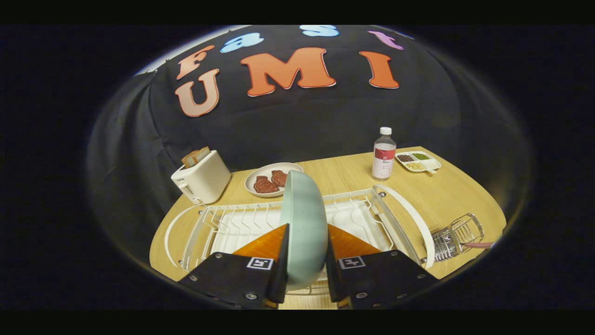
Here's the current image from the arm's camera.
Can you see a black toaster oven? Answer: Nope.
Give the pixel coordinates of the pale green round plate. If something is missing from the image, reply none. Answer: (304, 223)
Not the pixel distance, the real one: how far is the surface at (201, 78) from the surface at (272, 255)? Answer: Roughly 77.5 cm.
